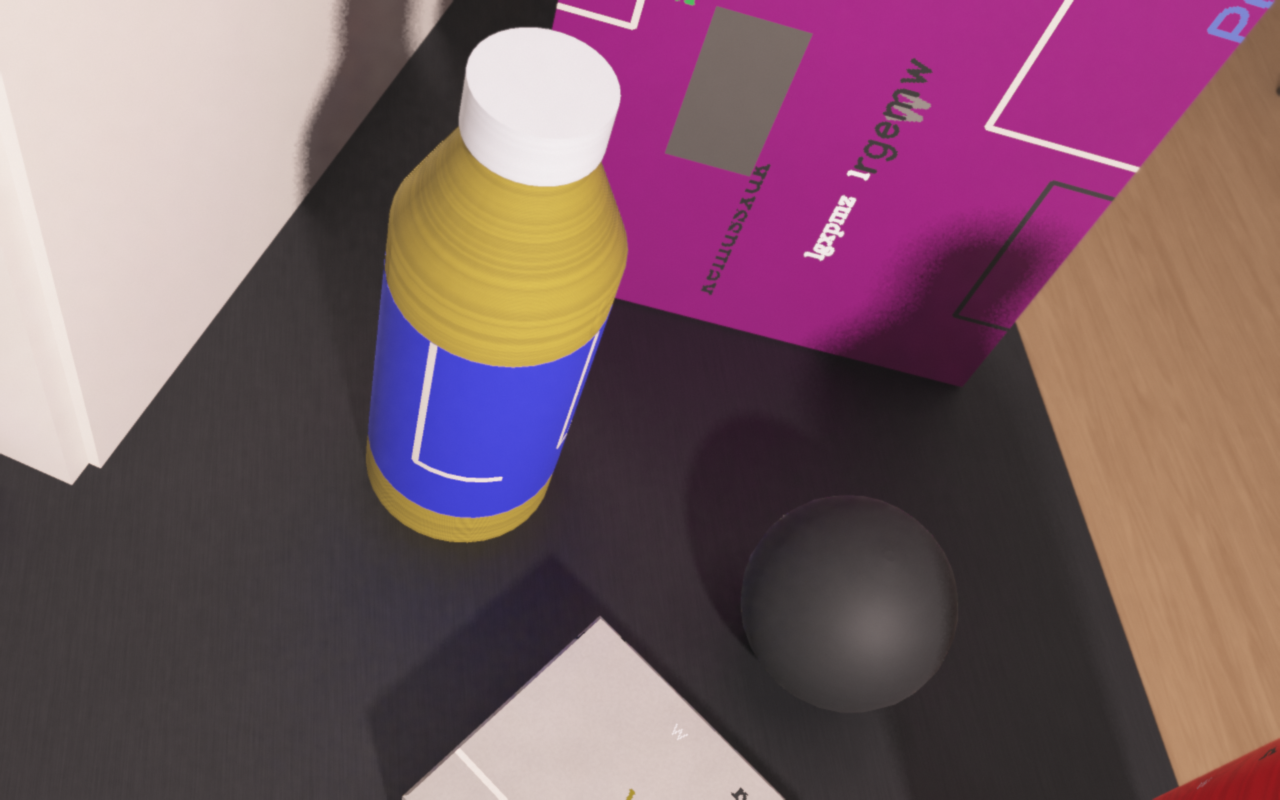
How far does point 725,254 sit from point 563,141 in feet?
0.498

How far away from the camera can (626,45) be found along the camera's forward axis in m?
0.320

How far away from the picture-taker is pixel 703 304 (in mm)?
401

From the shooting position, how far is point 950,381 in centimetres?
41.6

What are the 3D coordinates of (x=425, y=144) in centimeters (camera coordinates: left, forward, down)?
(7.3, 42.2, -8.6)

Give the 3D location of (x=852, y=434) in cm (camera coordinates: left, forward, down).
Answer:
(-6.8, 39.7, 1.1)

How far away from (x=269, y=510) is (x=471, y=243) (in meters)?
0.124

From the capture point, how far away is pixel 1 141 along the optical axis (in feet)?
0.765

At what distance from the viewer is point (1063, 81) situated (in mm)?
311

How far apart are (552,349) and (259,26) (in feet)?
0.388

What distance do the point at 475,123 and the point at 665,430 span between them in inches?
6.37

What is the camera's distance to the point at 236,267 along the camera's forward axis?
36.6cm

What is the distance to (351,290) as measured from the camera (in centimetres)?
38.3

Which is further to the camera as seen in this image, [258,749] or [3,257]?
[258,749]

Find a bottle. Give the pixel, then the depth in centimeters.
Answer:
(496, 290), 25.8 centimeters

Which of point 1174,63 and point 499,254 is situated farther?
point 1174,63

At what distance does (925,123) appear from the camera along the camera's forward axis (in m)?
0.328

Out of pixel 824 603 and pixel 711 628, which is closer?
pixel 824 603
